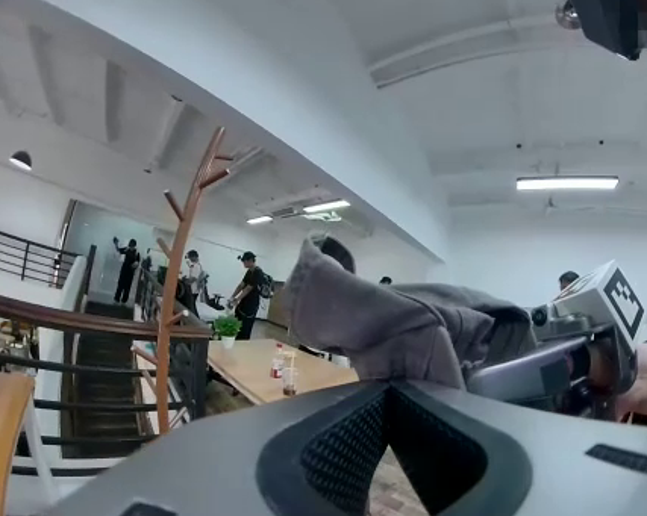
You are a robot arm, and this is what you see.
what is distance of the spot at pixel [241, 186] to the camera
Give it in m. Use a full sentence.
The camera sees the spot at pixel [241, 186] at a depth of 5.62 metres.
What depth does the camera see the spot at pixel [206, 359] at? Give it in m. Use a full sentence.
Measured from the camera, the spot at pixel [206, 359] is 1.15 metres away.
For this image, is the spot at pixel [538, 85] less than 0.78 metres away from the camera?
no
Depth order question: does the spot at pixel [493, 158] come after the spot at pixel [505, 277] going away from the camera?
no
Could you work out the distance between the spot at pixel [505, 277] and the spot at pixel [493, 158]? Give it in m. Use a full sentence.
The spot at pixel [505, 277] and the spot at pixel [493, 158] are 1.92 metres apart.
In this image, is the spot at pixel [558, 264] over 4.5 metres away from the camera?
no
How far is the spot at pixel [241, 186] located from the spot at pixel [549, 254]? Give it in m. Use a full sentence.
A straight line from the spot at pixel [241, 186] to the spot at pixel [549, 254] would be 6.52 metres long.
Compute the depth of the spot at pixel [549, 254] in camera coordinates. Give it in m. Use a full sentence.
The spot at pixel [549, 254] is at a depth of 2.42 metres.
